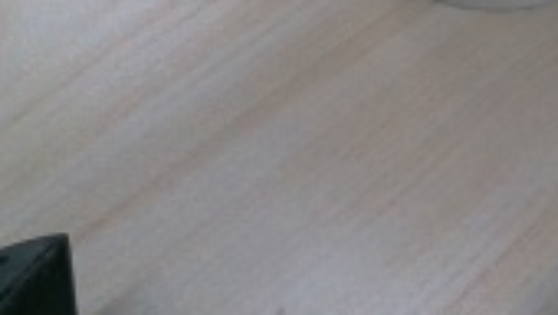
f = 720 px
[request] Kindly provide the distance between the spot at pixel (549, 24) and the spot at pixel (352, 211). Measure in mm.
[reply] 59 millimeters.
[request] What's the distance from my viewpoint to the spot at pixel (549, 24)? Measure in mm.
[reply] 143 millimeters.
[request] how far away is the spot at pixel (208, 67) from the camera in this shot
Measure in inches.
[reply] 5.4 inches.
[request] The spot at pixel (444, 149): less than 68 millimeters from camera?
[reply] No.
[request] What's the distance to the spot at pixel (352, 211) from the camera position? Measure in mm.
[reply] 119 millimeters.
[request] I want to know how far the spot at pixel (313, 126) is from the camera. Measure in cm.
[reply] 13.0 centimeters.
